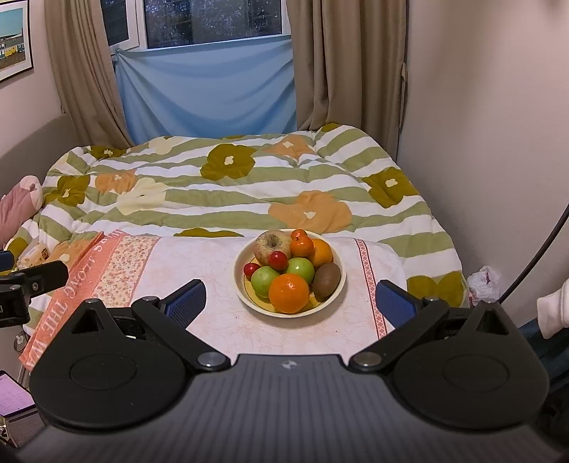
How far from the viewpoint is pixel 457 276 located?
645 mm

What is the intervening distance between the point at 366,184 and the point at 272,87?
0.89m

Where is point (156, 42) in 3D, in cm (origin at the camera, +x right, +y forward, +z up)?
(-81.4, 122.4, 108.9)

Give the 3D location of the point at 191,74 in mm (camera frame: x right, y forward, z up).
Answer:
(-588, 1371, 880)

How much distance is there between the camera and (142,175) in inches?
43.37

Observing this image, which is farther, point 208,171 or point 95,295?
point 208,171

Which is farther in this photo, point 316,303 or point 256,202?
point 256,202

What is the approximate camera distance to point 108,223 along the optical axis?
910 mm

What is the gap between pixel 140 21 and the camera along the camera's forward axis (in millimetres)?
1107

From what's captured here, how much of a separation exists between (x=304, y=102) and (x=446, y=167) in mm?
812

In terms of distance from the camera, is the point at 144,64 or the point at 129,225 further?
the point at 144,64

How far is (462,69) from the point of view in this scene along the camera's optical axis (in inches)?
30.14

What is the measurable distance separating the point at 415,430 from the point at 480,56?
3.621ft

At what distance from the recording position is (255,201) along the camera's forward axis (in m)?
0.96

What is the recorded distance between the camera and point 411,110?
1268 millimetres

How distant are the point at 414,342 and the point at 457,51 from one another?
119.1 cm

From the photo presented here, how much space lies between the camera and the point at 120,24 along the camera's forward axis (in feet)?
3.54

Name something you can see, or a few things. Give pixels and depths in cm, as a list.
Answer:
- bowl (336, 301): 43.7 cm
